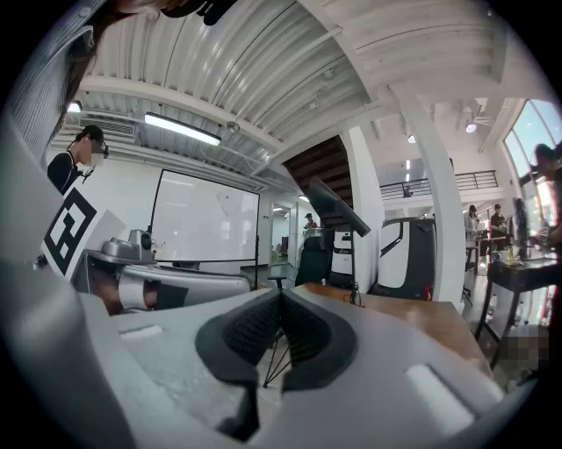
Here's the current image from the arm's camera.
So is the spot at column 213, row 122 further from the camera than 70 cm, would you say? Yes
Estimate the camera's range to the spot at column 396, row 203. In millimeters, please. Around 5029 mm
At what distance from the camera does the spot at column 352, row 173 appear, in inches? Around 58.0 in
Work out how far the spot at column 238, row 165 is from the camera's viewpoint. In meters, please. Around 2.987 m
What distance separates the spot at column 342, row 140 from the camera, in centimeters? Around 199.9 cm
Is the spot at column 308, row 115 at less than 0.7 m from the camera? No
